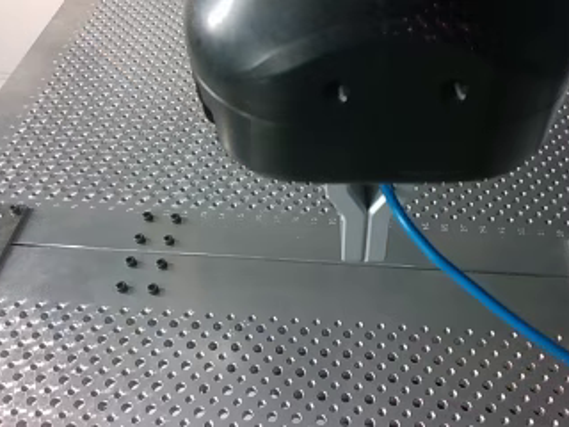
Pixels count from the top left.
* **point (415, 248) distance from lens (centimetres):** 54.7
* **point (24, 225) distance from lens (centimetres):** 58.8
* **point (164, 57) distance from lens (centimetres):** 79.1
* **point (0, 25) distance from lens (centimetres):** 93.9
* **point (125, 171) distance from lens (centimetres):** 63.7
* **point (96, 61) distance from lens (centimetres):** 78.9
